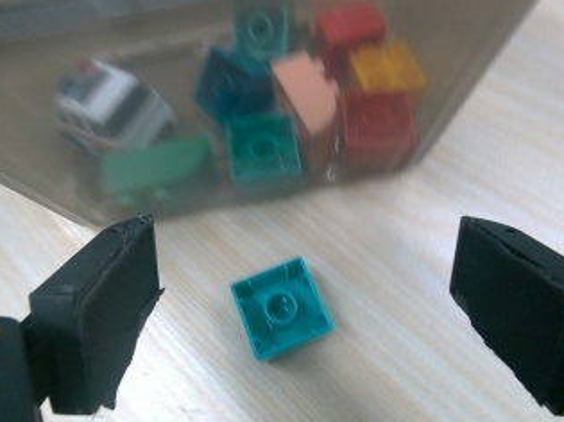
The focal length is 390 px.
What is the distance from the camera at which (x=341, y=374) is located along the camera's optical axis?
163mm

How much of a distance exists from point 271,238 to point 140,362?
0.265 ft

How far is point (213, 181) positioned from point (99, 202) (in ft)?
0.169

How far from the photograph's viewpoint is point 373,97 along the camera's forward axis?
12.9cm

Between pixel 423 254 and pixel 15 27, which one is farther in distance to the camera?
pixel 423 254

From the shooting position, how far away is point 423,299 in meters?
0.174

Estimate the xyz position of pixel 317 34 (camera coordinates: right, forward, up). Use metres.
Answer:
(0.009, 0.095, 0.043)

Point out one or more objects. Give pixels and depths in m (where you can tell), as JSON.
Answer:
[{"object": "small teal brick", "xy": [282, 306], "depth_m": 0.161}, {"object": "white toy car", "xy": [113, 104], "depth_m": 0.105}, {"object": "clear bin", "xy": [2, 167]}]

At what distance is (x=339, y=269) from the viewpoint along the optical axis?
0.597 ft

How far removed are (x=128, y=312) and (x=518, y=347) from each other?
0.079 m

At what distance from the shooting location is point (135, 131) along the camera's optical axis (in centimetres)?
12.0

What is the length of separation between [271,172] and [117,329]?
0.104 m

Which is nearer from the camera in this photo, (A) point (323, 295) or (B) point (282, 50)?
(B) point (282, 50)

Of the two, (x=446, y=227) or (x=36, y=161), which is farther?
(x=446, y=227)

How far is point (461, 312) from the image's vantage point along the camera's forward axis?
0.561 feet

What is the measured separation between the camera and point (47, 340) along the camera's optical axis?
0.063m

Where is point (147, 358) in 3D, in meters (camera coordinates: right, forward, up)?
(-0.059, 0.170, -0.065)

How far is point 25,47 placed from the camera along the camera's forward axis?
7.8cm
